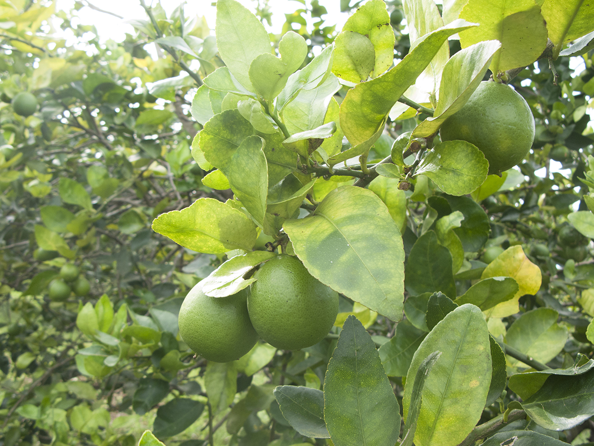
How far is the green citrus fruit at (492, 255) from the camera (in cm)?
130.6
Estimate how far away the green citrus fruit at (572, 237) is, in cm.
172.9
